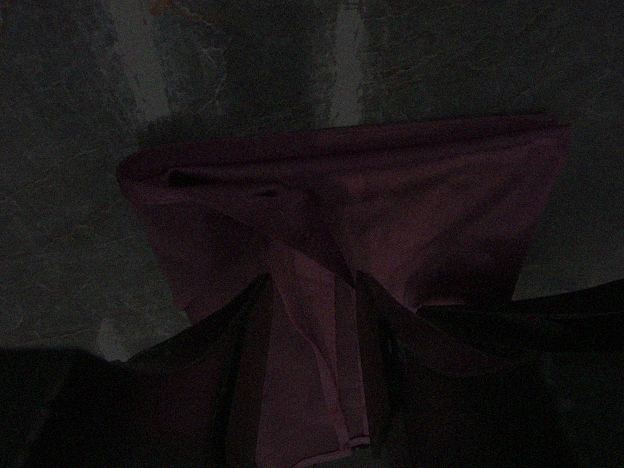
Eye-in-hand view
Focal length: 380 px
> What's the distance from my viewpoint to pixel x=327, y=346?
Depth: 8.3 inches.
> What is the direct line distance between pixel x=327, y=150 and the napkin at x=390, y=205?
About 1.5 inches apart.
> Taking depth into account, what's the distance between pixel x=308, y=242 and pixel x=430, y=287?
Best guess: 3.2 inches.
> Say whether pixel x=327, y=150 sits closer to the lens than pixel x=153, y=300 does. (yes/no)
yes
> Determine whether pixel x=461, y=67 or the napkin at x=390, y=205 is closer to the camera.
Pixel x=461, y=67 is closest.
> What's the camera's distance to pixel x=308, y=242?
6.1 inches, roughly.
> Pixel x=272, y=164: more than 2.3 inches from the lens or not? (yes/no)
yes
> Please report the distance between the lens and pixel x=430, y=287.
Around 7.9 inches.
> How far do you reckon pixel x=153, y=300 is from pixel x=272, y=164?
3.6 inches or so.
